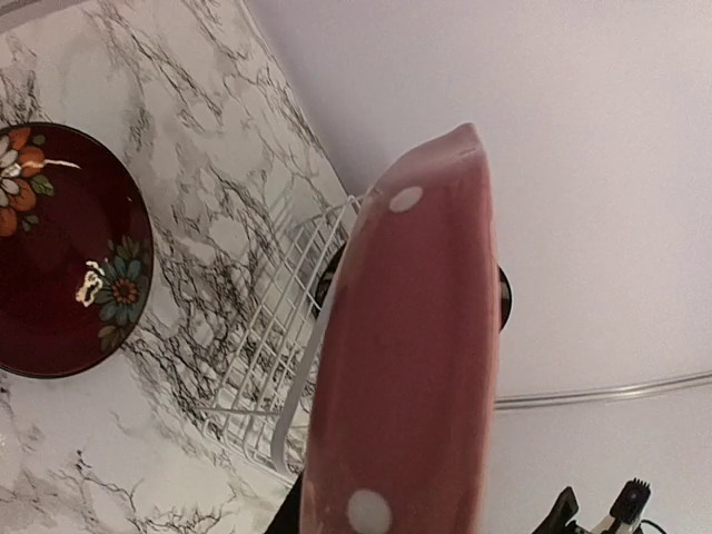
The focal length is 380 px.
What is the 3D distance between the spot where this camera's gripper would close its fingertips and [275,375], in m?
0.300

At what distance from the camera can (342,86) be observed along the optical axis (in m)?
0.478

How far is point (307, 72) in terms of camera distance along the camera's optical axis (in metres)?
0.472

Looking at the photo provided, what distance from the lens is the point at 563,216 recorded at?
0.543 metres

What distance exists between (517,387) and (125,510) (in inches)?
37.45

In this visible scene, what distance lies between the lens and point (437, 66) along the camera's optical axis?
431 mm

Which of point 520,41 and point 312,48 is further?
point 312,48

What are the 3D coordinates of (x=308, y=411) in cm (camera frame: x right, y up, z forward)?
(-6.3, -15.9, 41.3)

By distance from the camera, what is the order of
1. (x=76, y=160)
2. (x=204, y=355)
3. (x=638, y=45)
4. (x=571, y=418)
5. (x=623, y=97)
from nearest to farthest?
(x=76, y=160) → (x=204, y=355) → (x=638, y=45) → (x=623, y=97) → (x=571, y=418)

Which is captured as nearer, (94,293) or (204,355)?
(94,293)

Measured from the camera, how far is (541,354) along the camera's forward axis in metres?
0.807

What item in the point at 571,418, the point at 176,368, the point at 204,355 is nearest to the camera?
the point at 176,368

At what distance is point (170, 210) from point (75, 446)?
19.8cm

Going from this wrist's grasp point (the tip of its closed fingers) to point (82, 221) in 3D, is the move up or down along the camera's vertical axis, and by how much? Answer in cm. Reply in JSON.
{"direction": "up", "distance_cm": 8.8}

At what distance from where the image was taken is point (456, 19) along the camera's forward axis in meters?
0.381

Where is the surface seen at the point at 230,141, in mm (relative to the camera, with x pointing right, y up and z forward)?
(-137, 136, 355)

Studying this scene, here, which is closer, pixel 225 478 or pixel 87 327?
pixel 87 327

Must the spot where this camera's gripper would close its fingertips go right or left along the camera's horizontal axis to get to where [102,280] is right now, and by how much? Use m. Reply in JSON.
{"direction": "left", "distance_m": 0.178}

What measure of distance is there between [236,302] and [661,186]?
0.622m

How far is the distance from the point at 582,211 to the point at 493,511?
0.744 m

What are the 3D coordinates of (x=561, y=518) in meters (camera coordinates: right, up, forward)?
(0.220, -0.272, 0.316)

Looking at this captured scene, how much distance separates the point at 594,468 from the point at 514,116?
2.809ft

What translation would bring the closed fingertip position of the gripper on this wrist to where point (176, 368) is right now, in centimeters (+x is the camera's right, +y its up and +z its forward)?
(-15.0, -2.2, 17.4)

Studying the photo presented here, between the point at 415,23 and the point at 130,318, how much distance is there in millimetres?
447

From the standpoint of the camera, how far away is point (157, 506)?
8.60 inches

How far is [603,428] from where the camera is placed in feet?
2.637

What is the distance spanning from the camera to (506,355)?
32.90 inches
